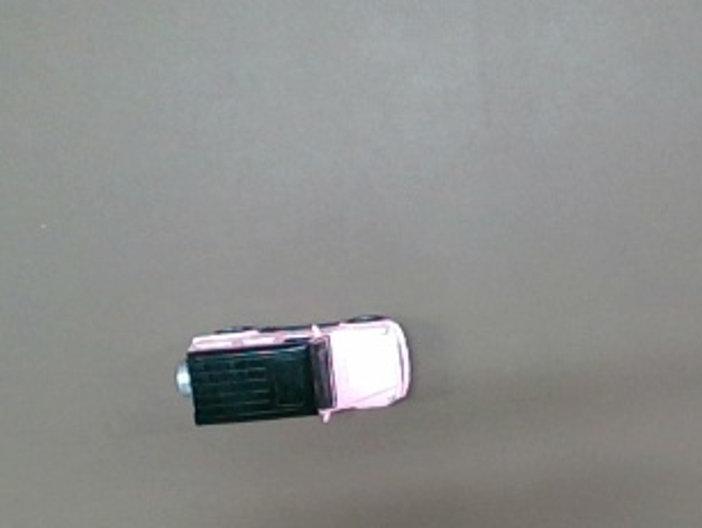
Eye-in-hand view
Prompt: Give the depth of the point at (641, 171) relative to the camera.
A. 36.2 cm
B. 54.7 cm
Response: B.

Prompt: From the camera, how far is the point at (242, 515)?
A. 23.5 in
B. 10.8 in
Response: A.

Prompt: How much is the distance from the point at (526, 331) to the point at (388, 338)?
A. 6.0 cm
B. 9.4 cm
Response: B.

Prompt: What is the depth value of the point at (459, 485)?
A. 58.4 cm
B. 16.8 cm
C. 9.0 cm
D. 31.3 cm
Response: A.

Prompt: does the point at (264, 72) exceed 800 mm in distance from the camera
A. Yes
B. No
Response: B.

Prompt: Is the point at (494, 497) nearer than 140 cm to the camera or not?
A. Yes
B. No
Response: A.

